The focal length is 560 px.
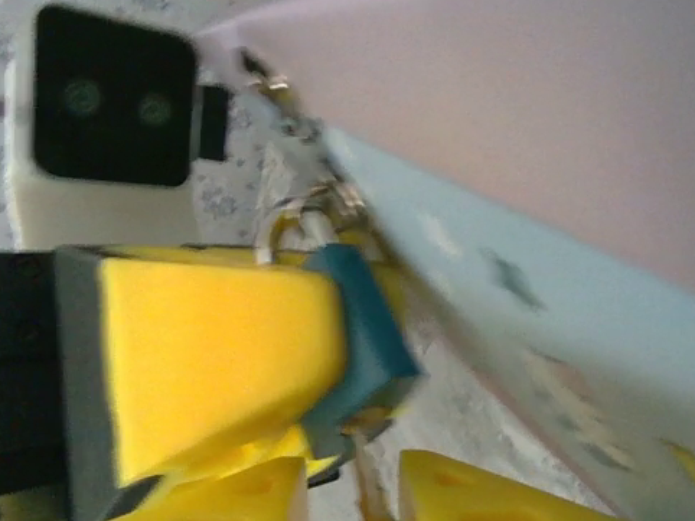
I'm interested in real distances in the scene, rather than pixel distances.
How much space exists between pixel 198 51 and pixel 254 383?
0.352 feet

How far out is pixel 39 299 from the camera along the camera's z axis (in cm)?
12.4

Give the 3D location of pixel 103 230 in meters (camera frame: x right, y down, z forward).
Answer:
(-0.065, -0.008, 0.150)

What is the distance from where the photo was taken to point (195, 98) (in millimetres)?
153

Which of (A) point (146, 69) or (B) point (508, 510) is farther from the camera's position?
(A) point (146, 69)

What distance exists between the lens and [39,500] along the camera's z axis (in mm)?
122

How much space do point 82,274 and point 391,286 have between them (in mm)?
52

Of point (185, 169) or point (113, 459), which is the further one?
point (185, 169)

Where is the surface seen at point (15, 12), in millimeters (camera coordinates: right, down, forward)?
(-377, -281, 635)

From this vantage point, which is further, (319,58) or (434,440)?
(434,440)

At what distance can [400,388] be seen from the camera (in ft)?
0.253

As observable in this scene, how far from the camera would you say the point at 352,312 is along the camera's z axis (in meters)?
0.077

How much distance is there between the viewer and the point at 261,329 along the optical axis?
77 millimetres

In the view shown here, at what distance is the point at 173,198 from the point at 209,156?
2.0cm

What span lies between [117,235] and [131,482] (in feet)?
0.290

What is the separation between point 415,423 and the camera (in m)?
0.303

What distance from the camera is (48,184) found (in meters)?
0.139

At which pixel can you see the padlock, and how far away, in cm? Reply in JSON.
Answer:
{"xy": [356, 339], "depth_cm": 7.6}
